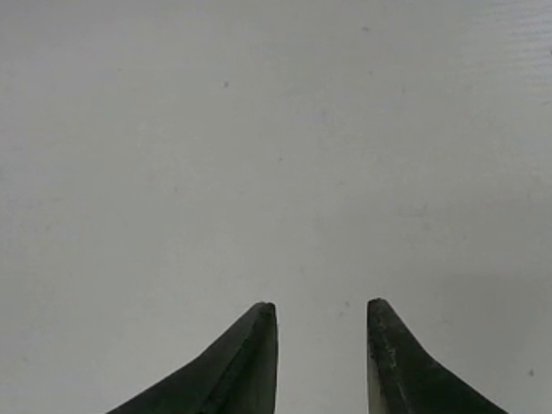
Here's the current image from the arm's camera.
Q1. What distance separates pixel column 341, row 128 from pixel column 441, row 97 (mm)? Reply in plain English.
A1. A string stretched from pixel column 341, row 128 to pixel column 441, row 97 would measure 55 millimetres.

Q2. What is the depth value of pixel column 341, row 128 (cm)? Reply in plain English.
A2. Pixel column 341, row 128 sits 34 centimetres from the camera.

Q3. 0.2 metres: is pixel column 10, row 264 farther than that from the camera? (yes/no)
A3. Yes

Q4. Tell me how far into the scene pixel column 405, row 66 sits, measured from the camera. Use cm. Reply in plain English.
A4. In this image, the depth of pixel column 405, row 66 is roughly 32 centimetres.

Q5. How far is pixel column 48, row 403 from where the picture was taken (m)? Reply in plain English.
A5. From the viewpoint of this photo, pixel column 48, row 403 is 0.48 metres away.

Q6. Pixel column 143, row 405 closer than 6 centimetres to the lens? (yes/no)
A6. No

